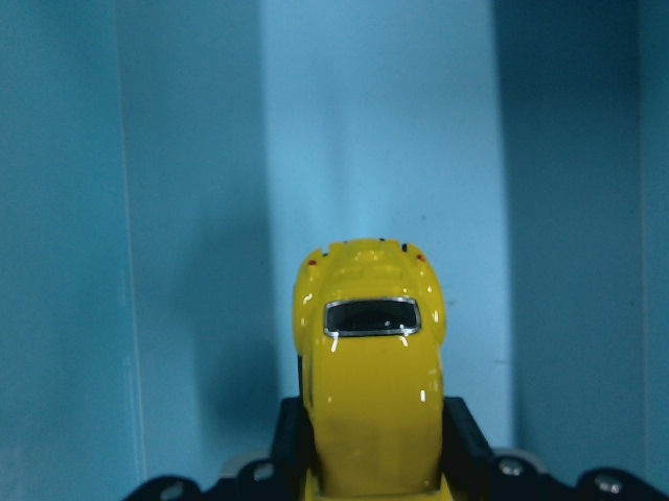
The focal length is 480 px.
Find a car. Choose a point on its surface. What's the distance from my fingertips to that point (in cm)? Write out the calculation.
Where the fingertips would meet: at (373, 428), depth ≈ 16.0 cm
Car: at (368, 300), depth ≈ 13.6 cm
Ahead = object depth − fingertip depth = 13.6 − 16.0 = -2.4 cm
Right of the fingertips ≈ -0.3 cm
Down from the fingertips ≈ -4.5 cm
Distance = √(ahead² + right² + down²) = √((-2.4)² + (-0.3)² + (-4.5)²) = 5.1 cm
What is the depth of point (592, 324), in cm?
20.8
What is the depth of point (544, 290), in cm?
20.7
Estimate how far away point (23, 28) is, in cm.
14.4
